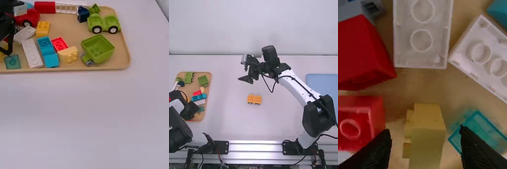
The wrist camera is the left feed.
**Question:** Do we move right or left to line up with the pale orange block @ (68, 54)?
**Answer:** Left, judging by the image.

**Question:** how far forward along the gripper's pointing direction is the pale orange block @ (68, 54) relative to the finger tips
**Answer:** 0.348 m more.

